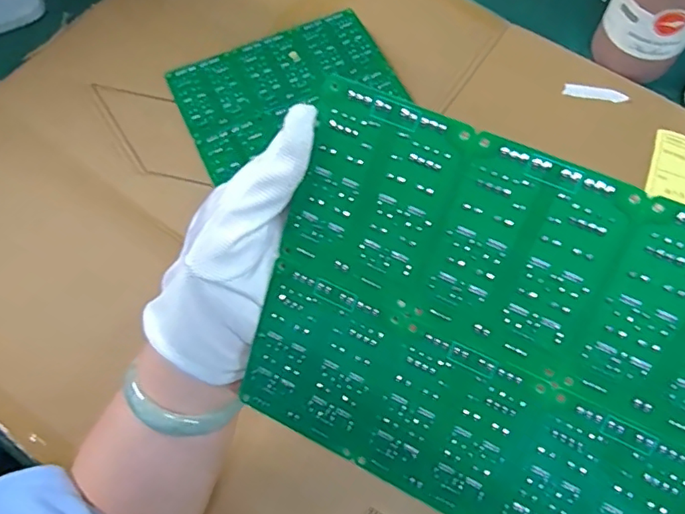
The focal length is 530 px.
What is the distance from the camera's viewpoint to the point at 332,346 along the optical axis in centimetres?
26.1

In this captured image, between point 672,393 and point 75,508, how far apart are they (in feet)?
1.042

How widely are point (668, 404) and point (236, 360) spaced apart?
0.208 m

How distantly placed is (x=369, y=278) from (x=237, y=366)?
0.100 metres

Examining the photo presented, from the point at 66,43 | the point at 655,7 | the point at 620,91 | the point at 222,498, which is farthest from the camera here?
the point at 66,43

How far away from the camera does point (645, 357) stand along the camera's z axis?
20.2 centimetres

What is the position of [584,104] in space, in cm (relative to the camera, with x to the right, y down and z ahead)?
(25.5, -16.0, 53.0)

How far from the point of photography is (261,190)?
0.243 meters

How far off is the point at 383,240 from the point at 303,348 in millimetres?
72

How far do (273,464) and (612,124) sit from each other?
457mm

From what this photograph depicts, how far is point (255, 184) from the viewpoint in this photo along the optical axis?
0.241 meters

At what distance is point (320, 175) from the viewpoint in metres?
0.242

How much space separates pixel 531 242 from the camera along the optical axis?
0.694 ft

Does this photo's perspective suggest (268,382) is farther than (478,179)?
Yes

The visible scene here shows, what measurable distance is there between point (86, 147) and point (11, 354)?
0.242 meters

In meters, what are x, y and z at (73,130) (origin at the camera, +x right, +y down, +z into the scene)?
(-0.288, -0.138, 0.598)

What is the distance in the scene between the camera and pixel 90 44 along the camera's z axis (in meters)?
0.598

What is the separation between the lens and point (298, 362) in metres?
0.272

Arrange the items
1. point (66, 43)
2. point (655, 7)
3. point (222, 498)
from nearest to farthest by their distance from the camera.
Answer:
1. point (222, 498)
2. point (655, 7)
3. point (66, 43)

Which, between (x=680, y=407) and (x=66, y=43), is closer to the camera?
(x=680, y=407)

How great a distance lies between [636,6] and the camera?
18.77 inches

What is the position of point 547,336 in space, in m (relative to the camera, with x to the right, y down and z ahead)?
(0.087, 0.033, 0.217)
